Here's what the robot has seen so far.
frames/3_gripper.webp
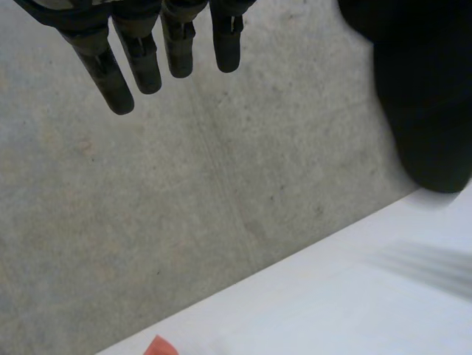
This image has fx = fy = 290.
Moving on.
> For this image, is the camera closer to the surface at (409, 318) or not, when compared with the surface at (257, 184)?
Yes
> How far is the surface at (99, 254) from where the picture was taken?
Around 59.7 cm
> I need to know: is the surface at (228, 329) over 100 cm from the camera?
No
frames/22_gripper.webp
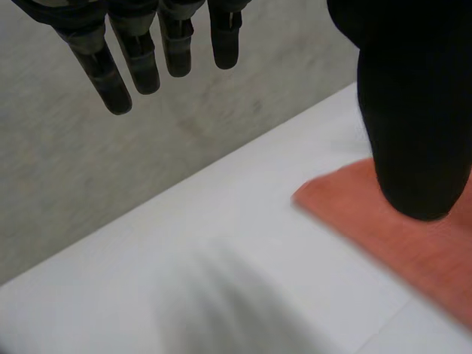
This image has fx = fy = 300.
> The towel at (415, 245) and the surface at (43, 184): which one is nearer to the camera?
The towel at (415, 245)
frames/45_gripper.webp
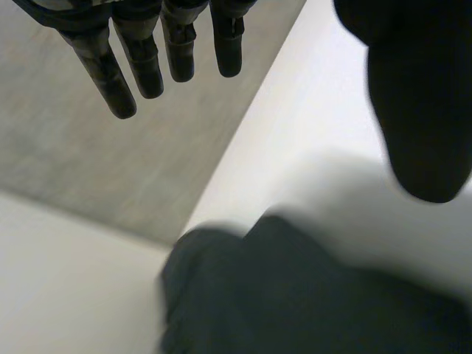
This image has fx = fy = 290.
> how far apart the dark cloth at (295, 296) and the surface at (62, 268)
Around 45.2 cm
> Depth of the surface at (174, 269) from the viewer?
Around 40.8 cm
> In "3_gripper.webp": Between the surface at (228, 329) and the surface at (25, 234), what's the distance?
Around 42.8 cm
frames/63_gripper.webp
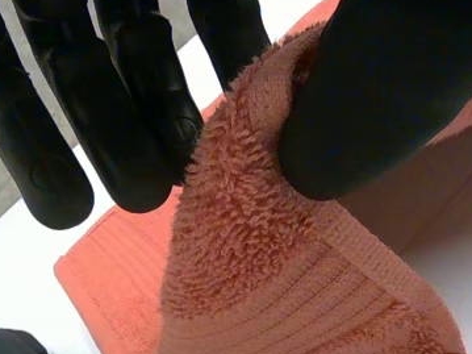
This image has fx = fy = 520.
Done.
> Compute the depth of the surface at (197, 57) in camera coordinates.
Around 65.5 cm
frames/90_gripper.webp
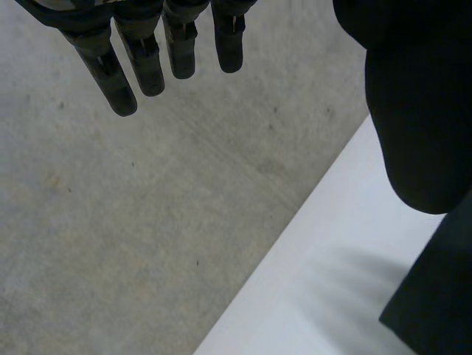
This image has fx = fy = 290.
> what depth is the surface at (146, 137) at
Around 56.4 cm
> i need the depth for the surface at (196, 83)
Around 58.6 cm
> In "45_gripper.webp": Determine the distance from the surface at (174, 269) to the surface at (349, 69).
Around 35.3 cm
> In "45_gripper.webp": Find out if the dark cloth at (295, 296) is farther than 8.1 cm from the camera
Yes
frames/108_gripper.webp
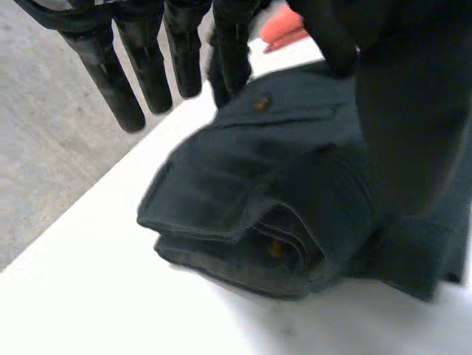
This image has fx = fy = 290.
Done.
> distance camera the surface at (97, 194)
Around 62.1 cm
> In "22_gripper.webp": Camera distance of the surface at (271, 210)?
Around 39.4 cm
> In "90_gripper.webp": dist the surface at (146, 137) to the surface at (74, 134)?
Around 13.3 cm
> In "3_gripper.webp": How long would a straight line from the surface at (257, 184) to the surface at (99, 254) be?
Around 37.8 cm
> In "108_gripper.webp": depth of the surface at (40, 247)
Around 57.8 cm
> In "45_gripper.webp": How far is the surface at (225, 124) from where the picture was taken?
Around 66.3 cm
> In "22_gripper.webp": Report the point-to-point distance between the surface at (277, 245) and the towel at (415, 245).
Around 13.1 cm
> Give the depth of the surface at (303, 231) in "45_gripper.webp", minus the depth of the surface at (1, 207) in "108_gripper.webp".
-42.5 cm
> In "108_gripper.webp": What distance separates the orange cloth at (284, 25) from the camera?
Around 58.8 cm
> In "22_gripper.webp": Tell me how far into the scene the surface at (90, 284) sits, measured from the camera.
Around 41.6 cm
